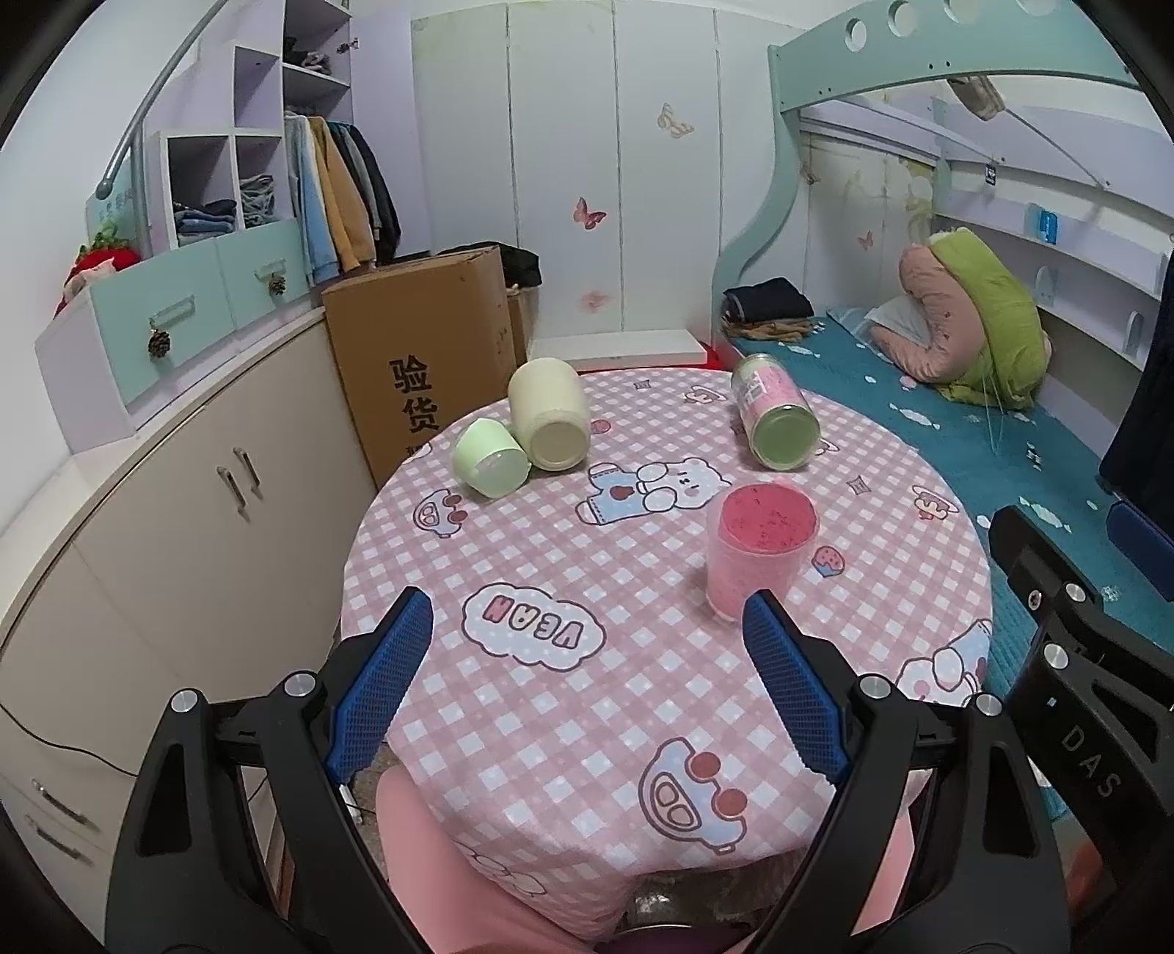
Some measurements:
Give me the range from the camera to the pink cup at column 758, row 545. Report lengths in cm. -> 23.8 cm
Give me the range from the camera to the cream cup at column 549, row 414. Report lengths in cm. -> 38.5 cm
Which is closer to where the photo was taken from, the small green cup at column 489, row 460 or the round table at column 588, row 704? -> the round table
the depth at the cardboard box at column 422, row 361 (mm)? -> 1092 mm
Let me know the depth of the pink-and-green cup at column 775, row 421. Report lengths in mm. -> 371 mm
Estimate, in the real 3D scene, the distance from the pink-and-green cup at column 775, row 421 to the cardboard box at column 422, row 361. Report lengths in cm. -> 96.6 cm
